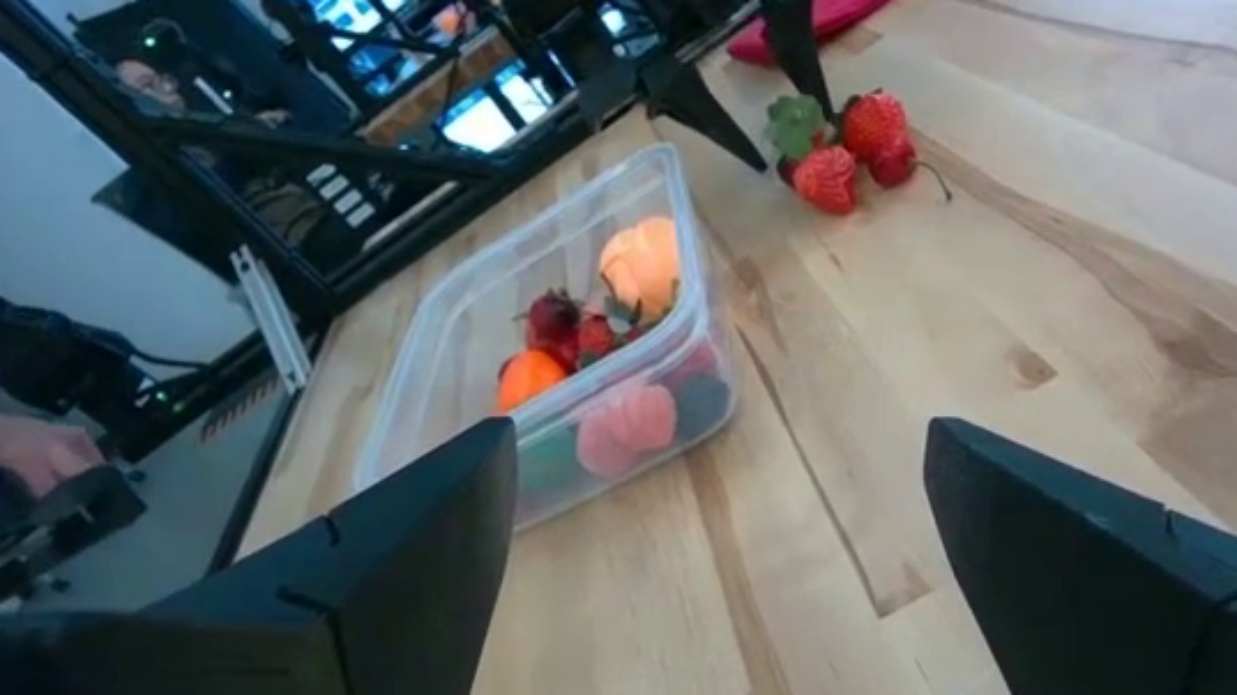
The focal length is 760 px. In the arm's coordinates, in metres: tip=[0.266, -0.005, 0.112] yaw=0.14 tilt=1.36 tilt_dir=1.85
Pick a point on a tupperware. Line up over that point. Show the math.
Tupperware: pixel (457, 380)
Spot straight below the gripper: below the picture
Gap right in the picture ≈ -0.212 m
Gap up in the picture ≈ 0.245 m
Picture right, in the arm's axes = (cos(yaw), sin(yaw)) = (cos(0.14), sin(0.14)) = (0.990, 0.140)
Picture up, in the arm's axes = (-sin(yaw), cos(yaw)) = (-0.140, 0.990)
Move = gap right * picture right + gap up * picture up = -0.212 * (0.990, 0.140) + 0.245 * (-0.140, 0.990) = (-0.244, 0.213) m
Goal = tip + move = (0.266, -0.005) + (-0.244, 0.213) = (0.022, 0.208) m
Length of the move = sqrt((-0.244)^2 + 0.213^2) = 0.324 m
Lined up before the move (within 0.02 m)? 0.324 >= 0.02, so no
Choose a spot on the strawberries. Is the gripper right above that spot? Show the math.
Strawberries: pixel (825, 185)
Spot straight below the gripper: below the picture
Gap right in the picture ≈ 0.010 m
Gap up in the picture ≈ 0.260 m
Picture right, in the arm's axes = (cos(yaw), sin(yaw)) = (cos(0.14), sin(0.14)) = (0.990, 0.140)
Picture up, in the arm's axes = (-sin(yaw), cos(yaw)) = (-0.140, 0.990)
Move = gap right * picture right + gap up * picture up = 0.010 * (0.990, 0.140) + 0.260 * (-0.140, 0.990) = (-0.027, 0.259) m
Goal = tip + move = (0.266, -0.005) + (-0.027, 0.259) = (0.239, 0.254) m
Length of the move = sqrt((-0.027)^2 + 0.259^2) = 0.260 m
Lined up (within 0.02 m)? 0.260 >= 0.02, so no
